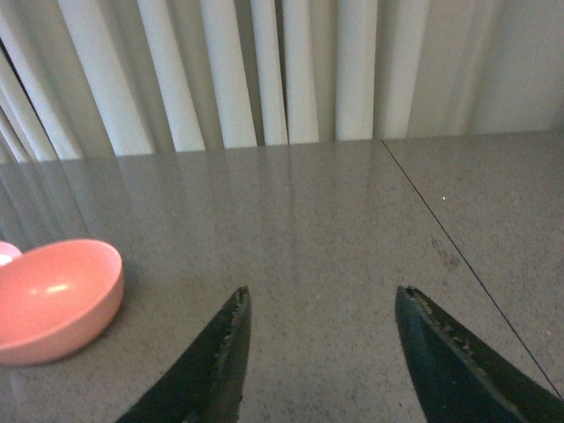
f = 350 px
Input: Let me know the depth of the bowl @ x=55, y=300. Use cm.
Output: roughly 36.5 cm
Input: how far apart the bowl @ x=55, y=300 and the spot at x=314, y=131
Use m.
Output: roughly 0.537 m
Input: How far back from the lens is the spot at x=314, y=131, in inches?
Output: roughly 28.4 in
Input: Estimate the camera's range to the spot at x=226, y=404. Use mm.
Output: roughly 74 mm
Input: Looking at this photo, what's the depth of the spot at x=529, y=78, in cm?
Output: roughly 67.7 cm
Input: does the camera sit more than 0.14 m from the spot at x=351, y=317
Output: yes
